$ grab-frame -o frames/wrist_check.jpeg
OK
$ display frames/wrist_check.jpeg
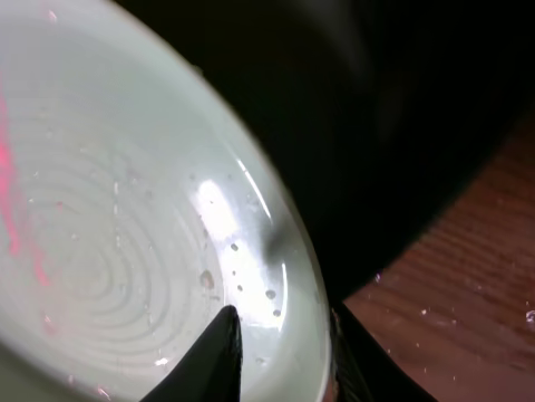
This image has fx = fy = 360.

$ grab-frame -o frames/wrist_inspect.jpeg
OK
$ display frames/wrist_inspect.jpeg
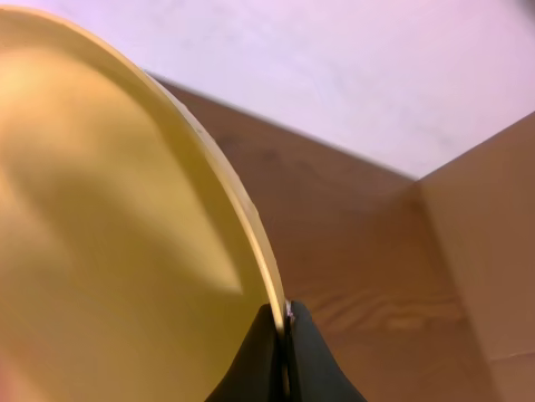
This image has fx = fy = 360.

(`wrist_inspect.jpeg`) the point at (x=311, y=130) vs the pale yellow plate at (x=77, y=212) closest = pale yellow plate at (x=77, y=212)
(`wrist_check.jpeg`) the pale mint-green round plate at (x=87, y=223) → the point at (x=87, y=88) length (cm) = 4
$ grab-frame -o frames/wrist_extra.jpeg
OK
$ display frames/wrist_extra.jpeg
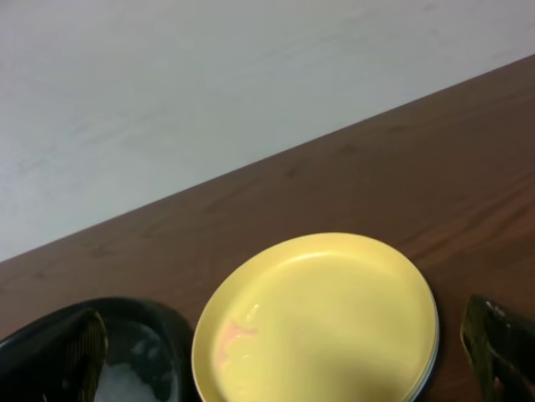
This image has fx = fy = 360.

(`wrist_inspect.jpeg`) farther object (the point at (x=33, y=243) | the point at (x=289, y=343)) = point at (x=33, y=243)
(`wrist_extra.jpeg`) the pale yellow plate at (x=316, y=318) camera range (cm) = 30
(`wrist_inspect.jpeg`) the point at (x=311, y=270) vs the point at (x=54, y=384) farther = point at (x=311, y=270)
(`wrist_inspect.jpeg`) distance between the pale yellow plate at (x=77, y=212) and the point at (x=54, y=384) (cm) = 8
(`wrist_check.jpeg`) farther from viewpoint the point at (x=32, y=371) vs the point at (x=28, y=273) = point at (x=32, y=371)
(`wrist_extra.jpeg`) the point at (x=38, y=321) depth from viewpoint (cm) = 44
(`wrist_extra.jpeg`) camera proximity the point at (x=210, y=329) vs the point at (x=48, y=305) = point at (x=210, y=329)
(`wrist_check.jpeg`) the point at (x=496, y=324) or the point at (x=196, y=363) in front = point at (x=196, y=363)
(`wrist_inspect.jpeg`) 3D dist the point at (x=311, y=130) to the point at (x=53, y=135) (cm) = 59
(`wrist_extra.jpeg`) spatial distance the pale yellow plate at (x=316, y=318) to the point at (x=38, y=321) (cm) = 36
